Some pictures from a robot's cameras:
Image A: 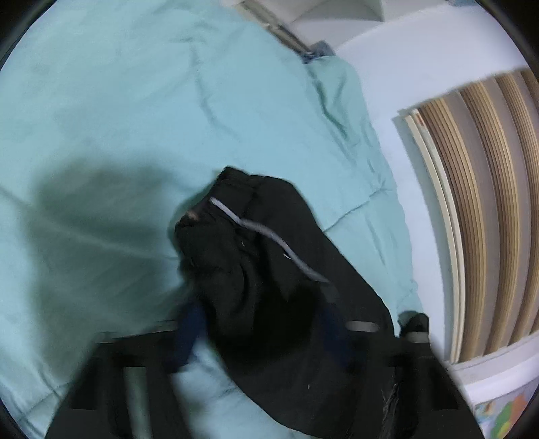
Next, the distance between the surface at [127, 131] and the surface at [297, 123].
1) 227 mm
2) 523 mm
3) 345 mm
1
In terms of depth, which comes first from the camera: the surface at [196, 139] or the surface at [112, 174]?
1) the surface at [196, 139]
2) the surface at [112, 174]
2
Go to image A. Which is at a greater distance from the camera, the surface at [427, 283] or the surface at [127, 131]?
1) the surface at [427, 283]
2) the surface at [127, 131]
1
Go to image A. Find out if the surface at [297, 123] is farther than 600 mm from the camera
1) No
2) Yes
1
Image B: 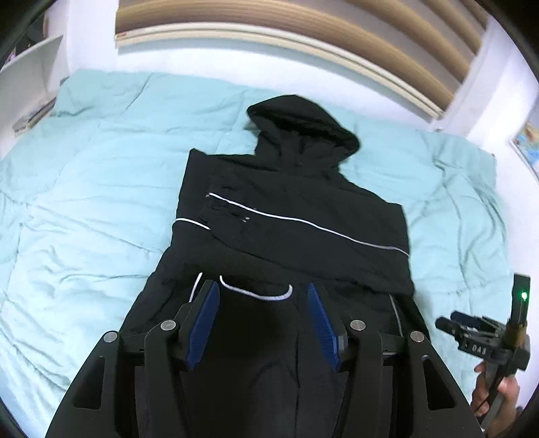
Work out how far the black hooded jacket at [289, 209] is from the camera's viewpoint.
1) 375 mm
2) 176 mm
1
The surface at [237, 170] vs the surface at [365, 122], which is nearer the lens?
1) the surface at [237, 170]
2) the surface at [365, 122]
1
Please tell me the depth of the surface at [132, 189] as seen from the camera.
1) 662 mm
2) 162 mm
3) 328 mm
3
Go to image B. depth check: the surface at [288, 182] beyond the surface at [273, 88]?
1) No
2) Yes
1
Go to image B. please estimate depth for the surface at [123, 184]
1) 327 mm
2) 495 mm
1
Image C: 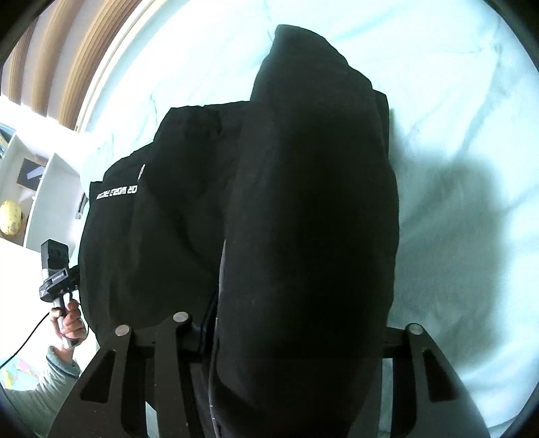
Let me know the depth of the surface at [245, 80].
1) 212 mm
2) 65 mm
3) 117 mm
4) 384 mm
1
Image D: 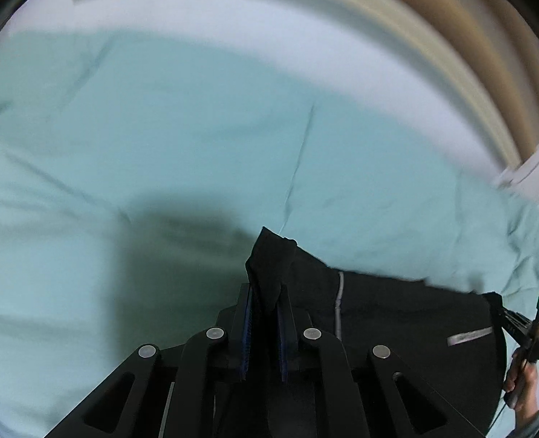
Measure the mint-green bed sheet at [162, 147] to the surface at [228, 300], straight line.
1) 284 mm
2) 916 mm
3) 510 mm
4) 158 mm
4
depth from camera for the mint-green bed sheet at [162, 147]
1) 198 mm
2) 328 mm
1
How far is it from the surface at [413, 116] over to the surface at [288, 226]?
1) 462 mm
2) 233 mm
1
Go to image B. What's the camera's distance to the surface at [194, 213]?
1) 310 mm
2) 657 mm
1
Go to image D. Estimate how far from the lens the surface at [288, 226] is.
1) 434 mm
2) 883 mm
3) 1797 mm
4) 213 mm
4
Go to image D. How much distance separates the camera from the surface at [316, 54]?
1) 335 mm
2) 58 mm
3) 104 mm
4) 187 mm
1
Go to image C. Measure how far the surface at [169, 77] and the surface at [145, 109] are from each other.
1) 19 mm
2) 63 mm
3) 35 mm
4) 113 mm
4
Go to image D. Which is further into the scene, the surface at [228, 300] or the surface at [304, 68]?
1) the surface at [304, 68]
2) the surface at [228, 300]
1
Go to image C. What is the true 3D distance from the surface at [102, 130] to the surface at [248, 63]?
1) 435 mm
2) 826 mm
2
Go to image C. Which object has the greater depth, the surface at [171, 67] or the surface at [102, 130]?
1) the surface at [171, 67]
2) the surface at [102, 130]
2
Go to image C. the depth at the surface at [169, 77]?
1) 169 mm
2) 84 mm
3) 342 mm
3
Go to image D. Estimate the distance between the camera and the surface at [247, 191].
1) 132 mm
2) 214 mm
2
